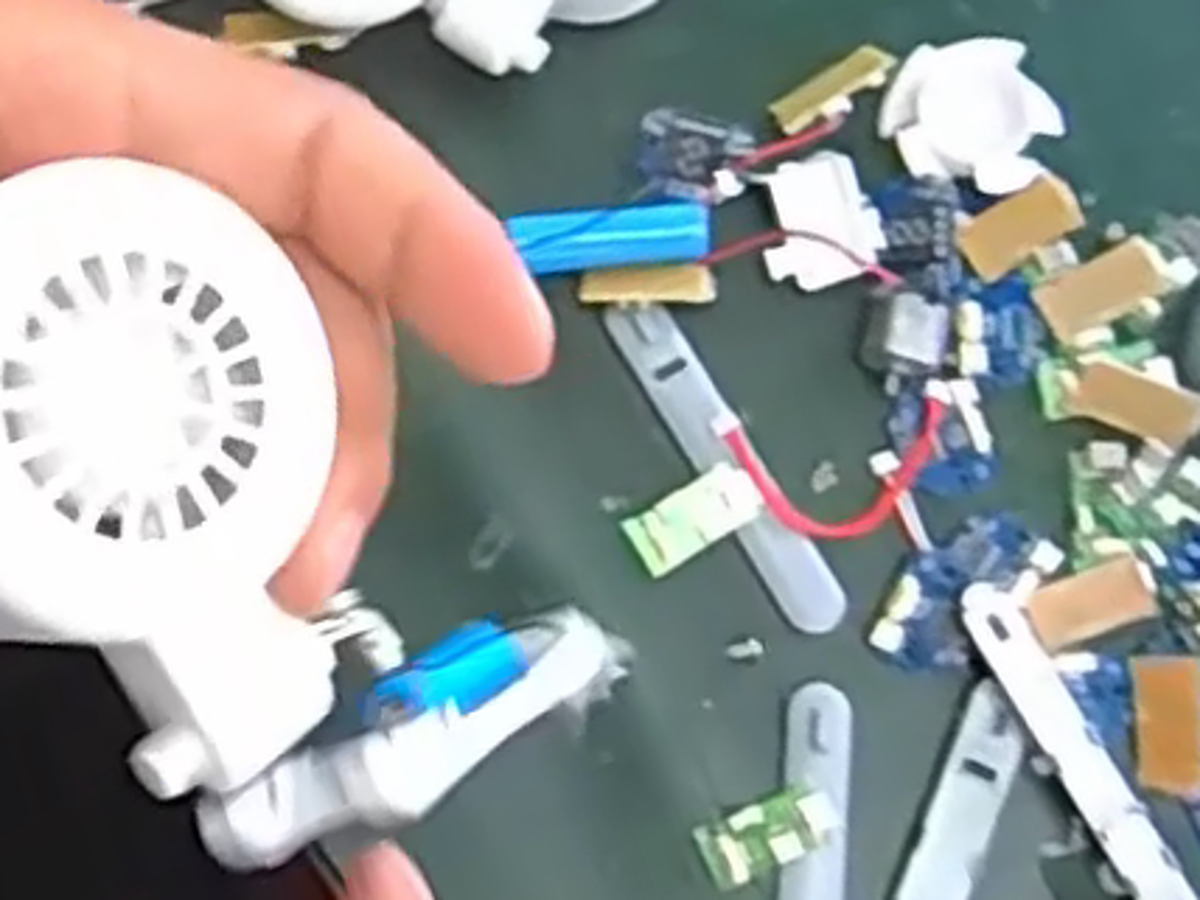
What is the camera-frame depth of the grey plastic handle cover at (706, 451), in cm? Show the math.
Edge pixels: (628, 308), (832, 633)
Actual size parallel to the image plane ≈ 9.4 cm
Size in the image = √((832 - 628)² + (633 - 308)²) = 384 px
Focal length ≈ 1680 px
Depth = focal length · actual size / size in the image = 1680 · 9.4 / 384 = 41.1 cm
